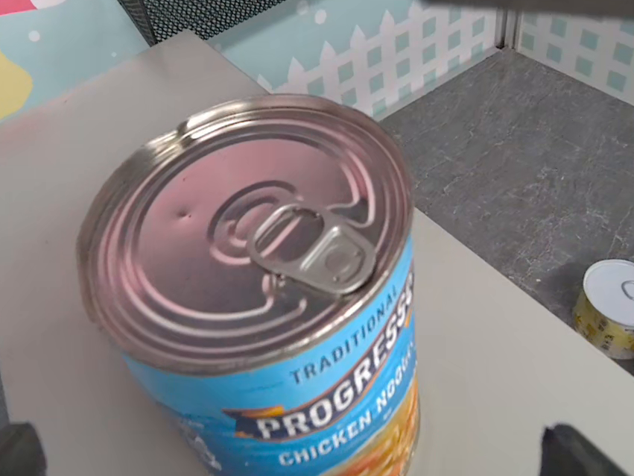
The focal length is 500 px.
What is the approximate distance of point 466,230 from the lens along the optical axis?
69.6 cm

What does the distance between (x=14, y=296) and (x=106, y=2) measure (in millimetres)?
415

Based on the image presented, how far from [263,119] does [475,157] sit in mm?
690

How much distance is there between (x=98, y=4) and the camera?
547mm

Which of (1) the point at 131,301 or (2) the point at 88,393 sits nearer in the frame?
(1) the point at 131,301

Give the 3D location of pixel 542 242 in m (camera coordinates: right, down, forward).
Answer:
(0.286, 0.001, 0.666)

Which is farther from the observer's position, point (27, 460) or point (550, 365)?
point (550, 365)

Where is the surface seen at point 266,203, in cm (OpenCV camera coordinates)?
(-1.3, -0.9, 12.7)

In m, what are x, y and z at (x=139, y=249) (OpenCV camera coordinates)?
(-0.045, 0.002, 0.124)

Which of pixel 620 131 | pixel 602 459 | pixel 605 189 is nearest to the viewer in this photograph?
pixel 602 459

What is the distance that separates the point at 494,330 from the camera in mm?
219

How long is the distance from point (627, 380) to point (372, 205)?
0.140 metres

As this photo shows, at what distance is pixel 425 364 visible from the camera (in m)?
0.214

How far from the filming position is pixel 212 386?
107 millimetres

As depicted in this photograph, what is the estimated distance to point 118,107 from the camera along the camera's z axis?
0.367m

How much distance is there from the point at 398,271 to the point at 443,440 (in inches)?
4.18

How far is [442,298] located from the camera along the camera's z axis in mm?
231

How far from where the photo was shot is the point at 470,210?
2.352ft

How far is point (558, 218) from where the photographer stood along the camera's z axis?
0.686 m

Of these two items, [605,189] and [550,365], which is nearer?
[550,365]

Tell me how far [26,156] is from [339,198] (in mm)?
311

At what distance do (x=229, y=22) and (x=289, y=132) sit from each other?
14.77 inches

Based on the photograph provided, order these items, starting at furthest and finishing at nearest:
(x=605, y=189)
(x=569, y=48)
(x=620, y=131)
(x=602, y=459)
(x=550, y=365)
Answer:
(x=569, y=48)
(x=620, y=131)
(x=605, y=189)
(x=550, y=365)
(x=602, y=459)
